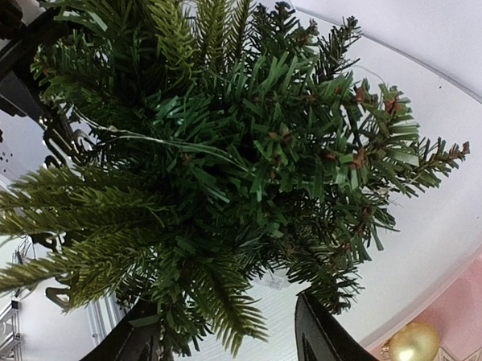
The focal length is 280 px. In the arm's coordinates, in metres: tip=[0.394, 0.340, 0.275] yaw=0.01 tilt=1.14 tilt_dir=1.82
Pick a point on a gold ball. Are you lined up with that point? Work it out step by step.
Gold ball: at (416, 342)
Going straight down, the gripper lands at: (331, 321)
Gap right in the picture: about 0.094 m
Gap up in the picture: about -0.045 m
Picture right, in the arm's axes = (cos(yaw), sin(yaw)) = (cos(0.01), sin(0.01)) = (1.000, 0.010)
Picture up, in the arm's axes = (-sin(yaw), cos(yaw)) = (-0.010, 1.000)
Move = gap right * picture right + gap up * picture up = 0.094 * (1.000, 0.010) + (-0.045) * (-0.010, 1.000) = (0.094, -0.044) m
Goal = tip + move = (0.394, 0.340) + (0.094, -0.044) = (0.488, 0.296) m
Distance to move = sqrt(0.094^2 + (-0.044)^2) = 0.104 m
Lined up (within 0.02 m)? 0.104 >= 0.02, so no
